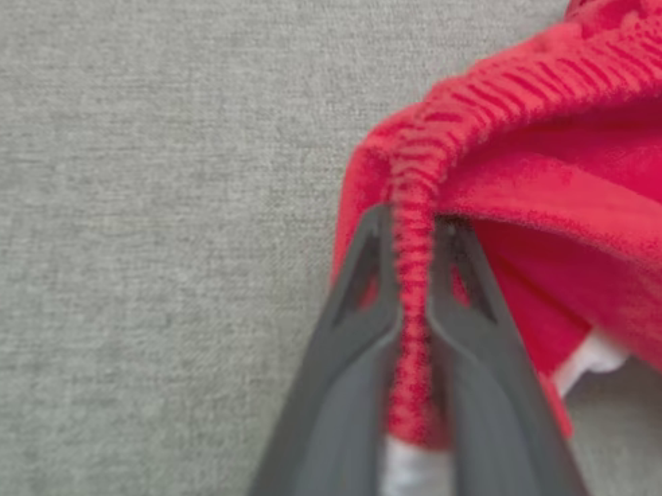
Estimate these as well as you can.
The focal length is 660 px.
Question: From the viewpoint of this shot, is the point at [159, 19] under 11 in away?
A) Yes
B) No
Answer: A

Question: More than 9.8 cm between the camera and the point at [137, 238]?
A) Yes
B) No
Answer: A

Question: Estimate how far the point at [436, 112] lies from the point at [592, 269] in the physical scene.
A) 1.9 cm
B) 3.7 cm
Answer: B

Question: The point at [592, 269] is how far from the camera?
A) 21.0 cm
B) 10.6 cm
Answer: B

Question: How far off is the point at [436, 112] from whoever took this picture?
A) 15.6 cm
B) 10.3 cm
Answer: B

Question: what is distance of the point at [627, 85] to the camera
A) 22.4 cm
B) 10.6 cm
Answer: B

